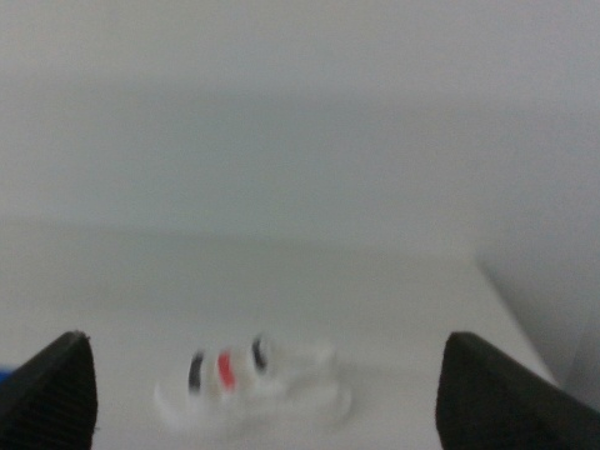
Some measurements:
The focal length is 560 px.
how far do the fingers have to go forward to get to the shoe seen at (250, 379)
Use centimetres. Number only.
22.4
